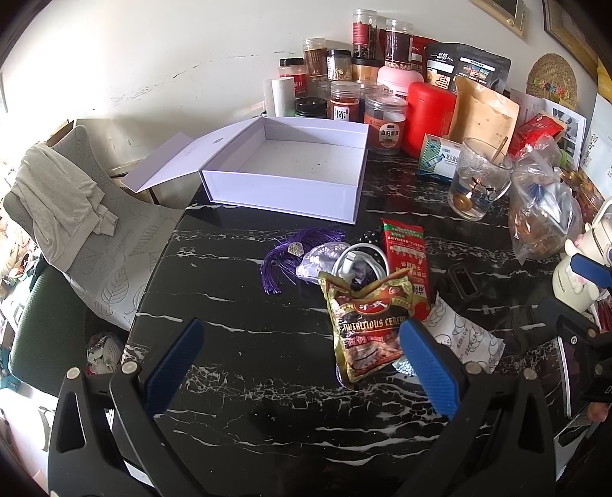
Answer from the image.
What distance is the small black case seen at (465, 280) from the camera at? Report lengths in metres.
I'd say 0.193 m.
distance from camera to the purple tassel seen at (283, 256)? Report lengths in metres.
It's 0.276 m away.
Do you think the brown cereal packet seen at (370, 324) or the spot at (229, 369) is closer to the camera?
The brown cereal packet seen at (370, 324) is nearer the lens.
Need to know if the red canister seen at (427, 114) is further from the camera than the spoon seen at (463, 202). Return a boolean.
True
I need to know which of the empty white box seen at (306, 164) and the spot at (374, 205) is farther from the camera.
The empty white box seen at (306, 164), by depth.
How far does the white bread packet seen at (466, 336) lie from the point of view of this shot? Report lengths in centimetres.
16.0 cm.
